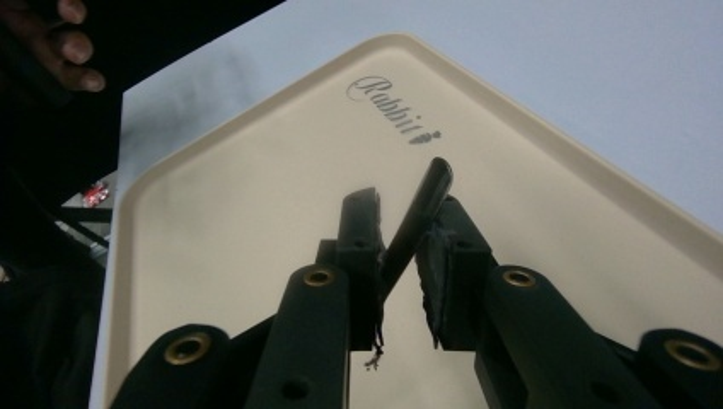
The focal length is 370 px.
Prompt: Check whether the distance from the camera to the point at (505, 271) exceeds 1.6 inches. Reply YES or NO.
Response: YES

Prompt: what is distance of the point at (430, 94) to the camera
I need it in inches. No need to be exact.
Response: about 10 inches

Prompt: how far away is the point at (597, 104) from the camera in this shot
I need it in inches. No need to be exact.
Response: about 8 inches

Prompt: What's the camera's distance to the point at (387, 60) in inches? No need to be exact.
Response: about 12 inches

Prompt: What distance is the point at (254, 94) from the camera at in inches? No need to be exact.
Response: about 14 inches

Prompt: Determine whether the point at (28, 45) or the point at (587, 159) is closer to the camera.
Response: the point at (587, 159)

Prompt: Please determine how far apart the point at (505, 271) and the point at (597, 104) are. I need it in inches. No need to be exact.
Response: about 7 inches

